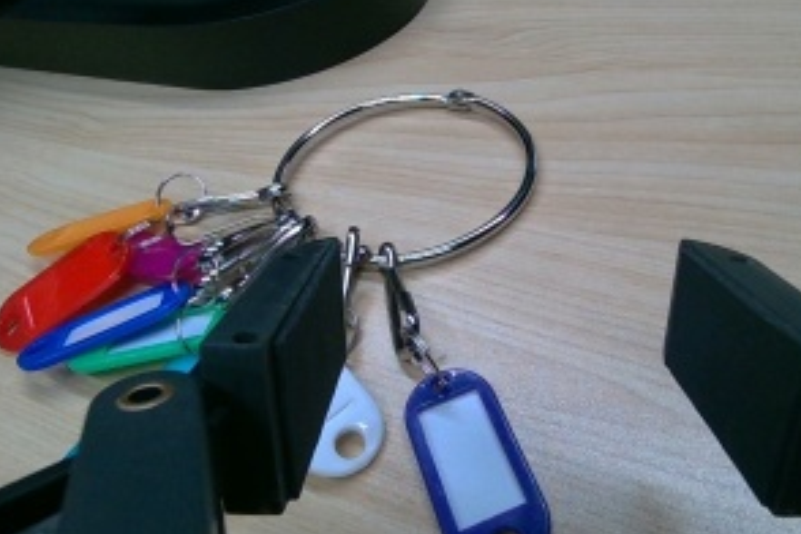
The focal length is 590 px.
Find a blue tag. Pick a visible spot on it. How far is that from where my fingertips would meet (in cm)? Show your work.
Where the fingertips would meet: pixel (506, 296), depth ≈ 11.2 cm
Blue tag: pixel (491, 508), depth ≈ 11.9 cm
Ahead = object depth - fingertip depth = 11.9 - 11.2 = 0.7 cm
Right of the fingertips ≈ -0.2 cm
Down from the fingertips ≈ 4.3 cm
Distance = sqrt(ahead^2 + right^2 + down^2) = sqrt(0.7^2 + (-0.2)^2 + 4.3^2) = 4.4 cm
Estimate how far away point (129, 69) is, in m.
0.269
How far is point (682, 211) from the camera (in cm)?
17.0
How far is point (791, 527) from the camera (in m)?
0.111
